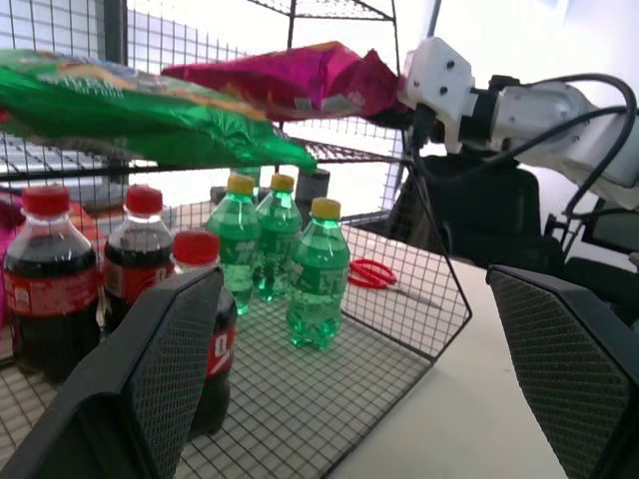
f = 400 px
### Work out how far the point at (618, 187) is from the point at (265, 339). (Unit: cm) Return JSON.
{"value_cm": 34.6}

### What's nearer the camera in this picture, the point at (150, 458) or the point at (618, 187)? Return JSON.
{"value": "point at (150, 458)"}

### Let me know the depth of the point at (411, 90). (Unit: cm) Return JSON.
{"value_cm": 29.9}

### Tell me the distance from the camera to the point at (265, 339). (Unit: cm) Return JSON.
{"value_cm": 42.2}

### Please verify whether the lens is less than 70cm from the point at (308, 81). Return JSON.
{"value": true}

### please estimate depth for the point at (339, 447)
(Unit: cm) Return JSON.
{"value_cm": 30.3}

